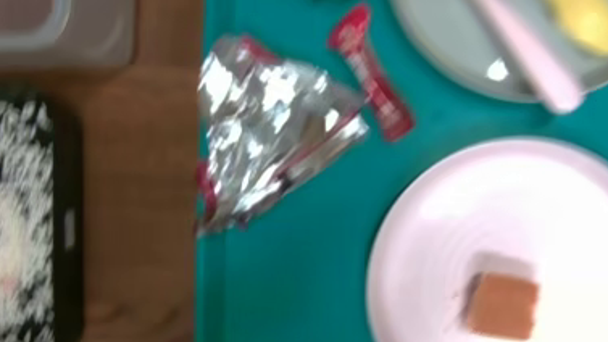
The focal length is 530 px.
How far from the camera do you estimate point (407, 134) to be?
33.8 centimetres

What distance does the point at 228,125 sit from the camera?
0.327 metres

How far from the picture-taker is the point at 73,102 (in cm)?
37.9

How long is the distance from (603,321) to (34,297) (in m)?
0.381

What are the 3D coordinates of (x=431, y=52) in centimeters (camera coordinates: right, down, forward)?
(8.0, -7.4, 32.4)

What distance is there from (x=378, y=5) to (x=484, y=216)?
153mm

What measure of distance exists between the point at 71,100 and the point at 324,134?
0.588 feet

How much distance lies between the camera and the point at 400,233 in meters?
0.328

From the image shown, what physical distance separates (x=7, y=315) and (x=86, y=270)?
6.3 cm

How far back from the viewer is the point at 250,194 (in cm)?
32.4

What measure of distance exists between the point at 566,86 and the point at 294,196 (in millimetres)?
182

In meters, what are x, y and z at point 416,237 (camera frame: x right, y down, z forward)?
(0.073, 0.043, 0.329)

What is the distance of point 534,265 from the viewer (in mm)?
320

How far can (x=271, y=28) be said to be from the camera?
0.356m

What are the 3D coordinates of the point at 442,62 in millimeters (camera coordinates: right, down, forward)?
(87, -68, 324)

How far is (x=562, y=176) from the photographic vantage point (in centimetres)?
31.5

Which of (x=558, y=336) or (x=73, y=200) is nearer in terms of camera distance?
(x=558, y=336)

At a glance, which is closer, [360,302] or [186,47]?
[360,302]

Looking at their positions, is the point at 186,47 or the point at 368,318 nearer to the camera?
the point at 368,318

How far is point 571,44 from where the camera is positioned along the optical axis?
31.1 cm

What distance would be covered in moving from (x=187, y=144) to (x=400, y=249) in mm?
159
